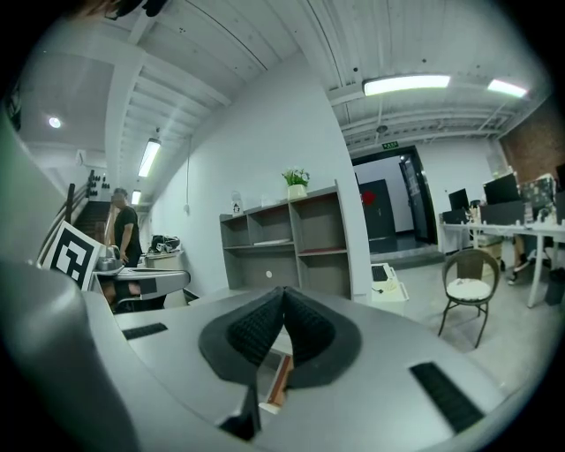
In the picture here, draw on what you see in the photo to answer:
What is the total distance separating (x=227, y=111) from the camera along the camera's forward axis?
46.48 inches

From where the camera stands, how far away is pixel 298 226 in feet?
2.369

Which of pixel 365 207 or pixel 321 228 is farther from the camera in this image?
pixel 365 207

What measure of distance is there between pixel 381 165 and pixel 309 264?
148.39 inches

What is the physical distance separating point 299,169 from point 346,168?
0.246m

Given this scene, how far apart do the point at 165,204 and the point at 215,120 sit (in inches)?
78.45

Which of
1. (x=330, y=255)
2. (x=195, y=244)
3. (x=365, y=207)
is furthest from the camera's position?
(x=365, y=207)

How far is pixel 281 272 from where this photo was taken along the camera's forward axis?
2.720 ft

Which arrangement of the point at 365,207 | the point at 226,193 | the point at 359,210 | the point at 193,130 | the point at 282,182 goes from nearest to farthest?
1. the point at 359,210
2. the point at 282,182
3. the point at 226,193
4. the point at 193,130
5. the point at 365,207

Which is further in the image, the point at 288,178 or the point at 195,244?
the point at 195,244

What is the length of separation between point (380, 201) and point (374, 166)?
1.219 m

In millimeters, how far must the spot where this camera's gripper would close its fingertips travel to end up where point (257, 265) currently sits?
882

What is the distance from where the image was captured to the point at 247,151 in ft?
3.206

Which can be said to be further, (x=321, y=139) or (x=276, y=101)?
(x=276, y=101)

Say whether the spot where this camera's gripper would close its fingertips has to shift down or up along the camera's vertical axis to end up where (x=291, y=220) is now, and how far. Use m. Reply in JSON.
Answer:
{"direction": "up", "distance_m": 0.069}

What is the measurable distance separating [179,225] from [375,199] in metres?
5.036

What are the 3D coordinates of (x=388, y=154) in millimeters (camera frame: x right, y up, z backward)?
(2269, 1513, -2318)

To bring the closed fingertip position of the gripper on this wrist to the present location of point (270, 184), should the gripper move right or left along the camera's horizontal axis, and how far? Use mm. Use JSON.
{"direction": "left", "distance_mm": 94}

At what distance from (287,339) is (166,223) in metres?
2.923

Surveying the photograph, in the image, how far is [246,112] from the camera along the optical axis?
101.1 centimetres

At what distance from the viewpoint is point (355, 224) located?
0.616 m

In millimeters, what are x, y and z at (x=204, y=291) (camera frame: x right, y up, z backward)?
(-979, -821, -1357)

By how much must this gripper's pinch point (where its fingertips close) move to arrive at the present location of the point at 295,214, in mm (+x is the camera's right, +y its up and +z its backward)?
(57, 103, -594)

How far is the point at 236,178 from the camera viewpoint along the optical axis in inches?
40.95

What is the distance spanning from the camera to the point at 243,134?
3.330ft

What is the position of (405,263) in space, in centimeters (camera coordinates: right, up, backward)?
(232.5, -77.8, -201.9)

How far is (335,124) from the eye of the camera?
64.9 cm
